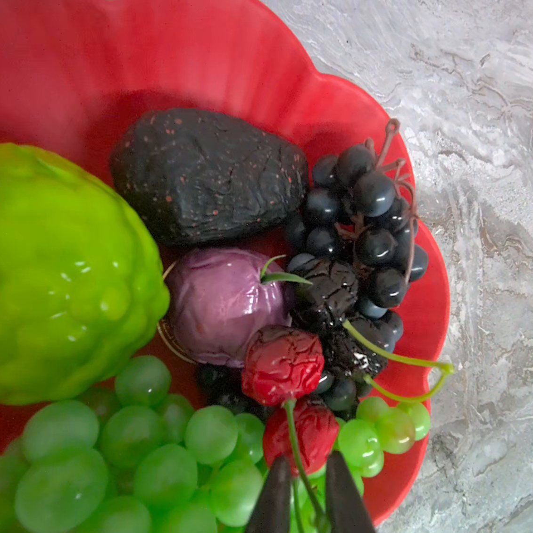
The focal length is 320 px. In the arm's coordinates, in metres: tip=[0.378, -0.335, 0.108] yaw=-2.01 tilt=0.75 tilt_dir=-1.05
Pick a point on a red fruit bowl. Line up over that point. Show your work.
Red fruit bowl: at (11, 58)
Spot straight below the gripper: (268, 444)
Gap right in the image ≈ -0.087 m
Gap up in the image ≈ 0.122 m
Image right, in the arm's axes = (cos(yaw), sin(yaw)) = (cos(-2.01), sin(-2.01)) = (-0.425, -0.905)
Image up, in the arm's axes = (-sin(yaw), cos(yaw)) = (0.905, -0.425)
Move = gap right × image right + gap up × image up = -0.087 × (-0.425, -0.905) + 0.122 × (0.905, -0.425) = (0.147, 0.027) m
Goal = tip + move = (0.378, -0.335) + (0.147, 0.027) = (0.525, -0.308) m
Length of the move = √(0.147² + 0.027²) = 0.149 m
Lined up to begin with (within 0.02 m)? 0.149 ≥ 0.02, so no
